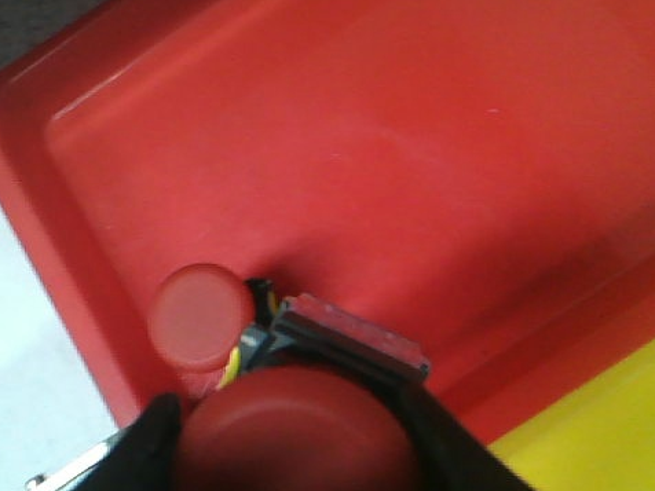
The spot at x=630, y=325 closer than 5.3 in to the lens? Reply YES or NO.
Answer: NO
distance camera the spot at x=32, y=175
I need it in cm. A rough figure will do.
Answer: 31 cm
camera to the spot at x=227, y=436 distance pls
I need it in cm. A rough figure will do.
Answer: 9 cm
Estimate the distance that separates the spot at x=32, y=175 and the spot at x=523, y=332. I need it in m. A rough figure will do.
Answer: 0.23 m
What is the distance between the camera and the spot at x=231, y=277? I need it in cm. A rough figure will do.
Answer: 23 cm
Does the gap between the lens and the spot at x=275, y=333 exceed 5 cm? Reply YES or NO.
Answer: YES
